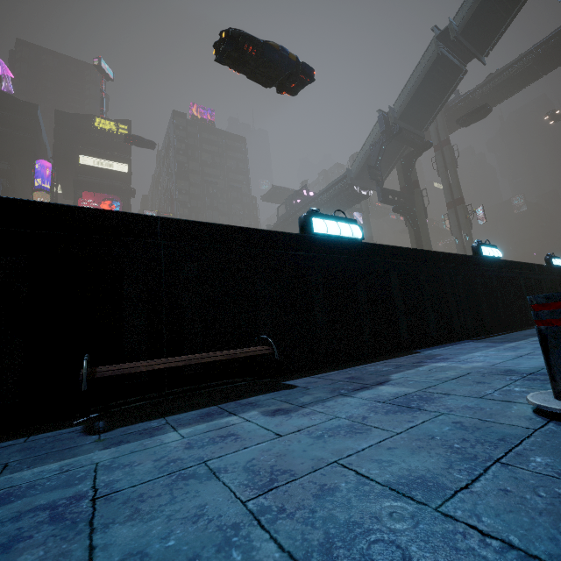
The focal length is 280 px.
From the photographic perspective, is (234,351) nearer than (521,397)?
No

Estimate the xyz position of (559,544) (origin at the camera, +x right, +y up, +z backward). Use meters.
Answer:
(0.65, -0.61, -0.65)

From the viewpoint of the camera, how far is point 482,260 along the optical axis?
750 cm

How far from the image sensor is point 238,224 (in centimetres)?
6325

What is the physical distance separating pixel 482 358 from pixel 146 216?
4295 millimetres

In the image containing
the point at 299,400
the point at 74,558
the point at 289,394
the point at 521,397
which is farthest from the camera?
the point at 289,394

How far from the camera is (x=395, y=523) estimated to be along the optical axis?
77cm

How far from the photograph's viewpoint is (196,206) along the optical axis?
60.4m

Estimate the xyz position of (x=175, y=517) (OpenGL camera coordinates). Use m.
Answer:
(-0.33, -0.76, -0.90)

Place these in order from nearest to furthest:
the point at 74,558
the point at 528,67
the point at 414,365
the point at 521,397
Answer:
the point at 74,558, the point at 521,397, the point at 414,365, the point at 528,67

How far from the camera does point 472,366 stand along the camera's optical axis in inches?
115

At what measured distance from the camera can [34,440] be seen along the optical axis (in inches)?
74.4

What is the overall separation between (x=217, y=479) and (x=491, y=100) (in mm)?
54297

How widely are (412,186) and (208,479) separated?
3615cm

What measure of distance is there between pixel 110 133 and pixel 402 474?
225 feet

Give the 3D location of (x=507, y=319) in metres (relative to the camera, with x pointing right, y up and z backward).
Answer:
(5.81, -1.00, -7.19)

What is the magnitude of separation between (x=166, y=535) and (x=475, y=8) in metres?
34.8

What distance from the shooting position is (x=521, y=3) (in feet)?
76.1

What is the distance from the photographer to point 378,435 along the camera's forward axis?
1389 millimetres

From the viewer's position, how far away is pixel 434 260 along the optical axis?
6211 millimetres

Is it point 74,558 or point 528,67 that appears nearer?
point 74,558

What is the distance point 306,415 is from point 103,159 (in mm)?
63934

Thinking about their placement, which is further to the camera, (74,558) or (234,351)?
(234,351)
